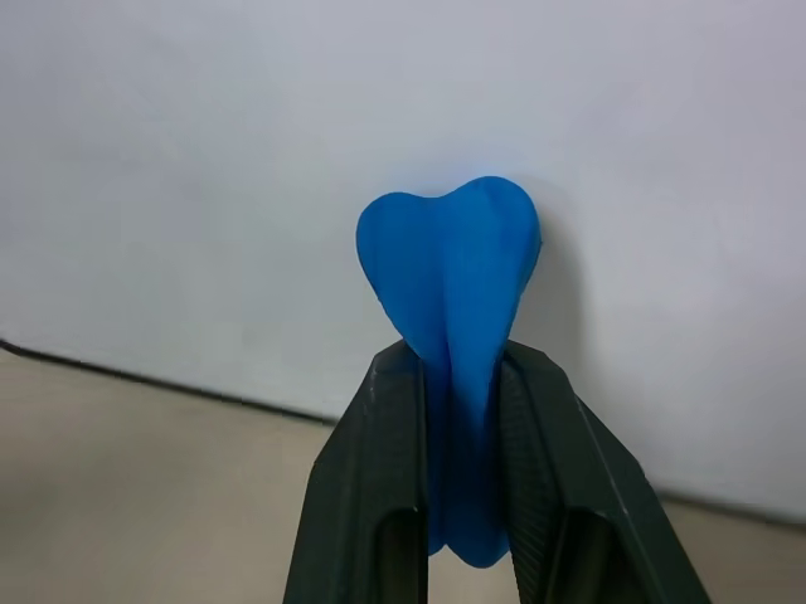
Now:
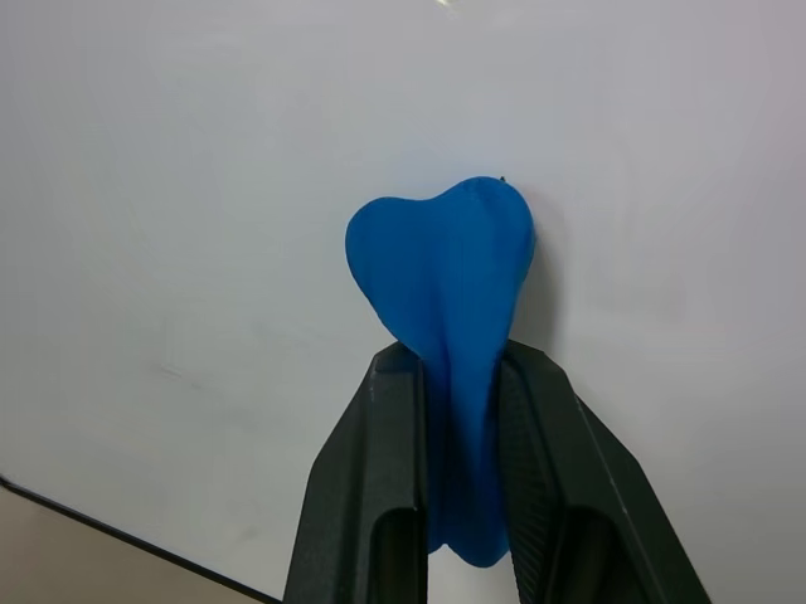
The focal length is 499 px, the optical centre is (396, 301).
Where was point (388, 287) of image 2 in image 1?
moved
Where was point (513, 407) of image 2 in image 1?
on the gripper
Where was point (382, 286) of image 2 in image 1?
moved
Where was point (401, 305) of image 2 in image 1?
moved
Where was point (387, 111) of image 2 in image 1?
out of view
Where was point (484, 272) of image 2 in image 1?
moved
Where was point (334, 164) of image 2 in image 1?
out of view
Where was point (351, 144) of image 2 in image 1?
out of view
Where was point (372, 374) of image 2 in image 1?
on the gripper
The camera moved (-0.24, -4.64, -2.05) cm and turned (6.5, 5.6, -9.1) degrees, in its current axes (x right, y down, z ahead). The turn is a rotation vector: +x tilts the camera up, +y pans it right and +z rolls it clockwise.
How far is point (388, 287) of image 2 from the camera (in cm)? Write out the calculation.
Match in image 1: it moved, so can't triangulate
Estimated depth ~ 9.0 cm
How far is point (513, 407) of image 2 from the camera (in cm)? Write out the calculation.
Match in image 1: it moves with the camera, so can't triangulate
Estimated depth ~ 7.8 cm
